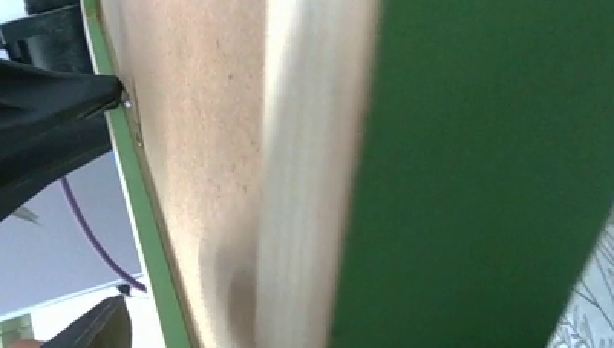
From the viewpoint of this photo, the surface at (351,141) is 43 mm away.
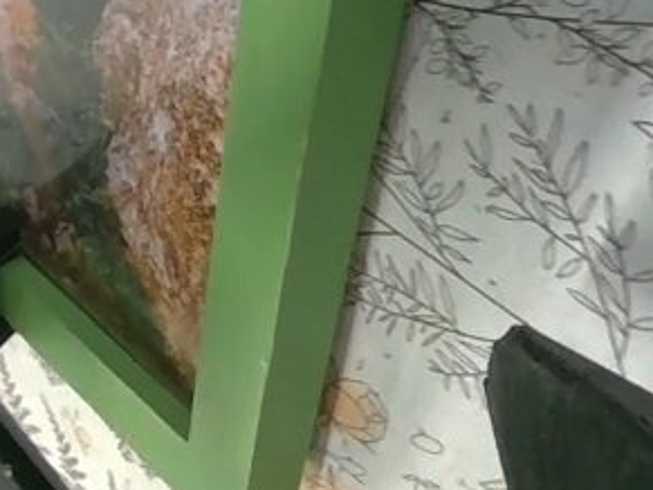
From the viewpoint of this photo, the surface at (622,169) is 158 mm away.
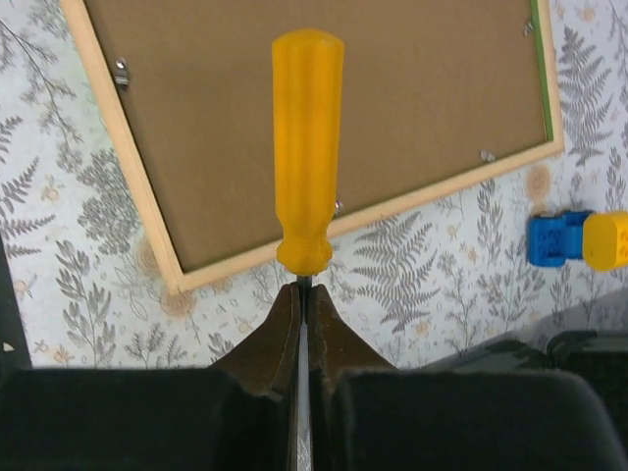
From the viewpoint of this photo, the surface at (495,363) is 454 mm away.
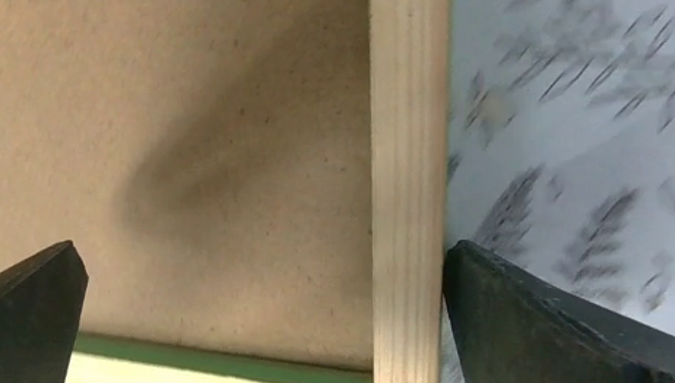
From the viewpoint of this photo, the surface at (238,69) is 148 mm away.
